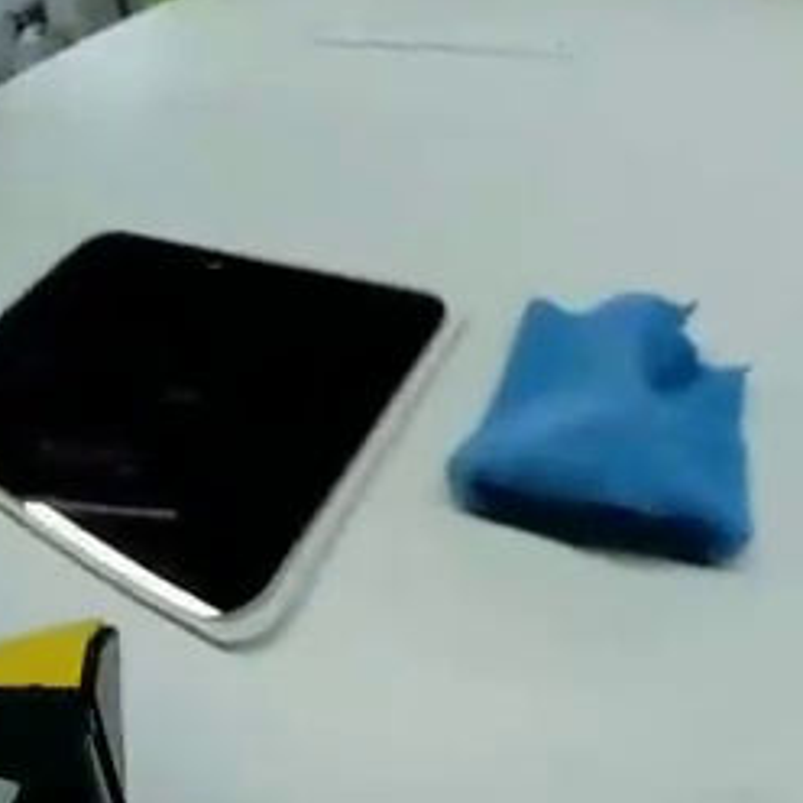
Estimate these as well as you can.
teleop here, will the blue cleaning cloth fit between the pads at 6 centimeters open? True or false? False
From where this photo was taken, how far away is the blue cleaning cloth? 19.7 centimeters
